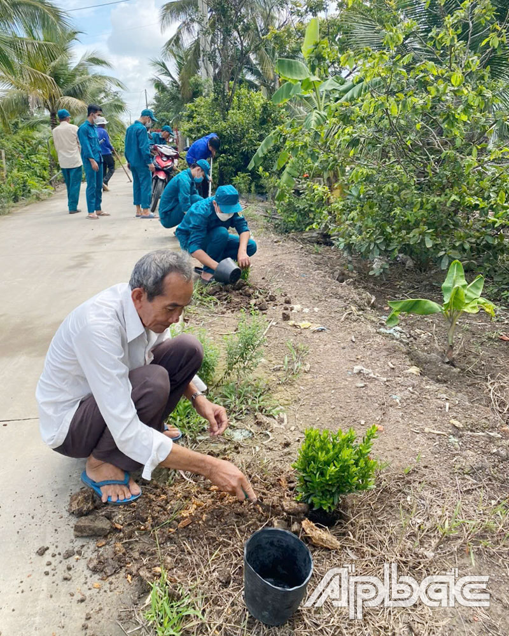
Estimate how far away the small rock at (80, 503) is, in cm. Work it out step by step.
Edge pixels: (82, 486), (82, 516)
True size ≈ 13.0 cm
Size in pixels = 516 − 486 = 30 px
Focal length ≈ 460 px
Depth = focal length × true size / size in pixels = 460 × 13.0 / 30 = 199.3 cm
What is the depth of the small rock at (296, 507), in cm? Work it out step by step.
Edge pixels: (281, 502), (308, 511)
True size ≈ 11.8 cm
Size in pixels = √((308 − 281)² + (511 − 502)²) = 28 px
Depth = focal length × true size / size in pixels = 460 × 11.8 / 28 = 193.9 cm
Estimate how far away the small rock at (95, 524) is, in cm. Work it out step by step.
Edge pixels: (73, 528), (111, 525)
True size ≈ 16.0 cm
Size in pixels = √((111 − 73)² + (528 − 525)²) = 38 px
Depth = focal length × true size / size in pixels = 460 × 16.0 / 38 = 193.7 cm
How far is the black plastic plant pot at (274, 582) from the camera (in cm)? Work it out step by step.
Edge pixels: (278, 528), (278, 626)
True size ≈ 34.6 cm
Size in pixels = 626 − 528 = 98 px
Depth = focal length × true size / size in pixels = 460 × 34.6 / 98 = 162.4 cm
